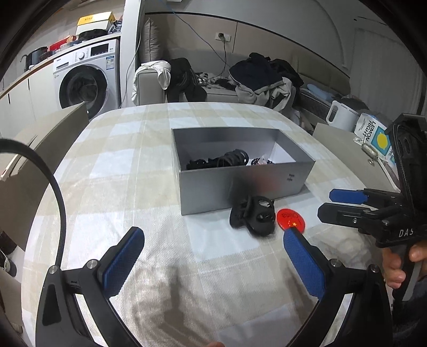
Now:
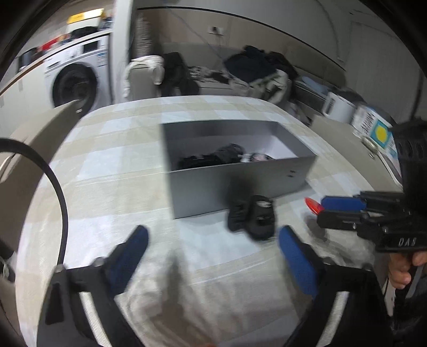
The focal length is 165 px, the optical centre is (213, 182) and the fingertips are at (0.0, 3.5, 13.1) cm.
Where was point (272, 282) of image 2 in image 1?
[270, 274]
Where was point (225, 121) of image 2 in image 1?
[231, 128]
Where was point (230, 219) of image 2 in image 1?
[234, 216]
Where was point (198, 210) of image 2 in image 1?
[204, 208]
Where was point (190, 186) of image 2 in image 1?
[198, 185]
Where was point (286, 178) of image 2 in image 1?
[286, 182]
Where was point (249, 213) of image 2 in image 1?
[251, 211]
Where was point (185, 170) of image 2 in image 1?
[191, 171]
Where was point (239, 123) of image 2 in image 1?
[244, 130]
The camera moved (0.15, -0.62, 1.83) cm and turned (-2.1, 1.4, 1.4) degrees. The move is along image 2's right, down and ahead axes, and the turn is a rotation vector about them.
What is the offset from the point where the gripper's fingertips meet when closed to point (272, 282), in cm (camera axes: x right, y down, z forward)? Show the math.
Same point in image 1: (270, 274)
Lens distortion: too large to triangulate
Depth ≈ 12.7 cm
Right of the camera ≈ 5.6 cm
Down from the camera ≈ 9.4 cm
From the fingertips = (right, down, depth) - fingertips = (5.6, 9.4, 12.7) - (0.0, 3.5, 13.1) = (5.6, 5.9, -0.4) cm
Between the fingers? no
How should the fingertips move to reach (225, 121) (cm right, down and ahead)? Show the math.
Same point in image 1: (231, 128)
Lens distortion: small
Corrected for the turn = (231, 128) rotated by (2.1, -1.4, -1.4) degrees = (226, 121)
Shift in x = 226 - 225 = 1 px, too small to triangulate
Depth ≈ 21.6 cm
Right of the camera ≈ 1.7 cm
Down from the camera ≈ -8.4 cm
From the fingertips = (right, down, depth) - fingertips = (1.7, -8.4, 21.6) - (0.0, 3.5, 13.1) = (1.7, -11.9, 8.5) cm
Between the fingers? no
